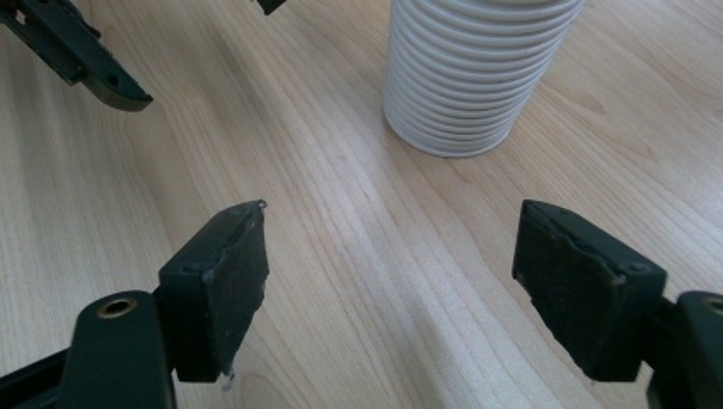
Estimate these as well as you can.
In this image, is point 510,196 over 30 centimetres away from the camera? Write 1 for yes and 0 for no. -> 0
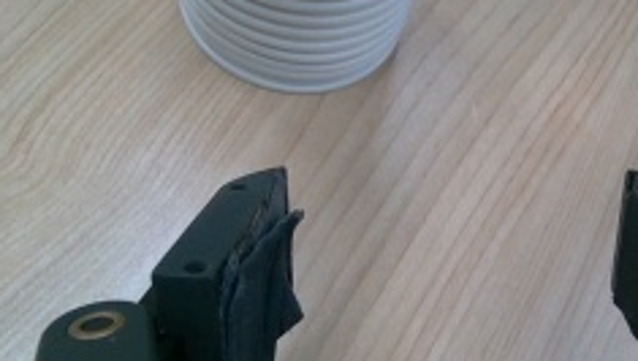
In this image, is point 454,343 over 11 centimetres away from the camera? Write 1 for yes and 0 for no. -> 1
